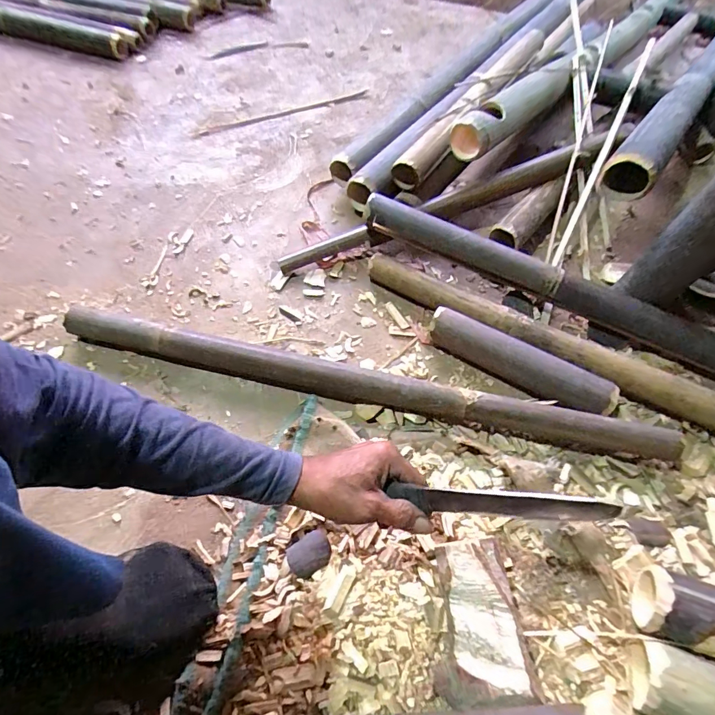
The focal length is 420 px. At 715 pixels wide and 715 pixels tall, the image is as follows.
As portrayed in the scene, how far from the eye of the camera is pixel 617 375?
571mm

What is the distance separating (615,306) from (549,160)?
0.292 meters

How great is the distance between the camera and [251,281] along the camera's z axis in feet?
2.294

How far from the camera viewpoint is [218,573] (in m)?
0.481

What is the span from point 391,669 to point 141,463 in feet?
1.079

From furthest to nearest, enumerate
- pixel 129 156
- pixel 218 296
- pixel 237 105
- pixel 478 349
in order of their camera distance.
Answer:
1. pixel 237 105
2. pixel 129 156
3. pixel 218 296
4. pixel 478 349

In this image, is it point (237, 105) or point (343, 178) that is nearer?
point (343, 178)

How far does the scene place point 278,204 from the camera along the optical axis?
80.2cm

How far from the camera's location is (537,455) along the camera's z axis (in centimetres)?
55.4

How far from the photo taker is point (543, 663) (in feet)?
1.454

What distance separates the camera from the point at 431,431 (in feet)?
1.840

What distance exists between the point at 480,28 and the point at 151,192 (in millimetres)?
1033

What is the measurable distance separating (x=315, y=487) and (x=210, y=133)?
2.825 ft

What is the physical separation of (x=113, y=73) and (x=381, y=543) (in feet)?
3.943

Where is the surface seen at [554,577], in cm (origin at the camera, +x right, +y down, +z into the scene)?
(22.5, 25.2, 47.7)

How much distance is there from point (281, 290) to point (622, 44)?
1.088 metres

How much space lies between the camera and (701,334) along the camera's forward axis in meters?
0.617

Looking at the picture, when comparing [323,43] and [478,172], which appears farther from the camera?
[323,43]

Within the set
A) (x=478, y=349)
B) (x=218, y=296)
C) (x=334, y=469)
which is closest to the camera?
(x=334, y=469)

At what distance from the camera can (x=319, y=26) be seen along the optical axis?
126.6 cm

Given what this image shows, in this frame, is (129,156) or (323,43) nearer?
(129,156)

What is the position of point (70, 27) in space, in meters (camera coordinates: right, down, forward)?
(-0.717, -0.824, 1.041)

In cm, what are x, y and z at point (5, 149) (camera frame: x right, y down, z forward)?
(-70.9, -42.0, 84.2)
